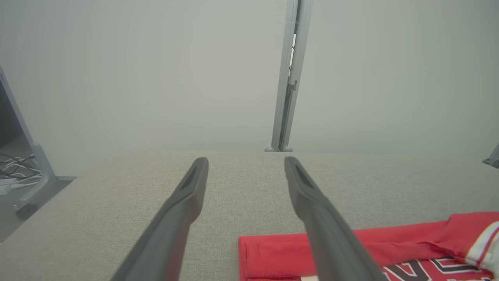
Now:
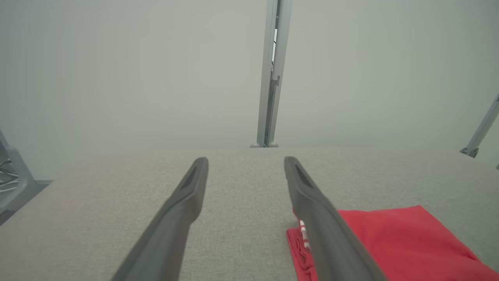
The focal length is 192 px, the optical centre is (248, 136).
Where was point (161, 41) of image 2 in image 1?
[182, 45]
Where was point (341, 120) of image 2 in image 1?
[358, 127]
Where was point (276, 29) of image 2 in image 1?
[294, 35]
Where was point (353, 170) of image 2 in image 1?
[373, 177]
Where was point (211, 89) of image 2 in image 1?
[228, 92]
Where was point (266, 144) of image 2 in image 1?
[280, 148]
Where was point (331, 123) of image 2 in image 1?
[348, 129]
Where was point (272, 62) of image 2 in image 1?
[289, 67]
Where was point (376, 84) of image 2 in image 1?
[395, 90]
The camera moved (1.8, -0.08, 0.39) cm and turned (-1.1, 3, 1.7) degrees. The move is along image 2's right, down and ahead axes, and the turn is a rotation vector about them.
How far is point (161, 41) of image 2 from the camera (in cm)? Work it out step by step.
Same point in image 1: (182, 45)
Lens distortion: small
Corrected for the turn = (182, 45) rotated by (1.1, -3, -1.7) degrees = (167, 41)
Shift in x = 167 − 161 = 6 px, too small to triangulate
Depth ≈ 57.5 cm
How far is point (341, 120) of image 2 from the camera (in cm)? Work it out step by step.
Same point in image 1: (358, 127)
Lens distortion: small
Corrected for the turn = (358, 127) rotated by (1.1, -3, -1.7) degrees = (345, 121)
Shift in x = 345 − 341 = 4 px, too small to triangulate
Depth ≈ 74.7 cm
